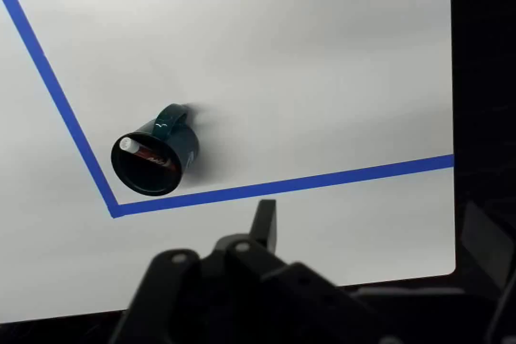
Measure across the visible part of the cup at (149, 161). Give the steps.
True span ≈ 12.9 cm
Opposite edges: (121, 180), (194, 132)
Apparent span = √((194 − 121)² + (180 − 132)²) = 87 px
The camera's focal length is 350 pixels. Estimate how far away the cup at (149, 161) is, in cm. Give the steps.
Depth = focal length × true span / apparent span = 350 × 12.9 / 87 = 51.9 cm
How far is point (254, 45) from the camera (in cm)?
51.4
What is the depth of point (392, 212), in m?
0.63
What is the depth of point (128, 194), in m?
0.65
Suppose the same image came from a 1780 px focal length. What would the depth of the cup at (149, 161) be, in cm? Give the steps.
Depth = focal length × true span / apparent span = 1780 × 12.9 / 87 = 263.9 cm
